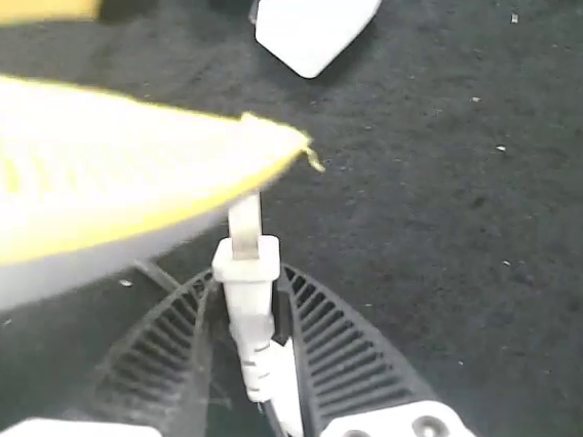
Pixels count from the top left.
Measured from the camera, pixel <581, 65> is 7.8 inches away.
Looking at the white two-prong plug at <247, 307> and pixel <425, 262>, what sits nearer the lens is the white two-prong plug at <247, 307>.
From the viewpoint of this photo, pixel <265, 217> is 6.7 inches away.
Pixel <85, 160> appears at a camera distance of 2.5 inches.
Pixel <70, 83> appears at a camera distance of 7.1 inches.
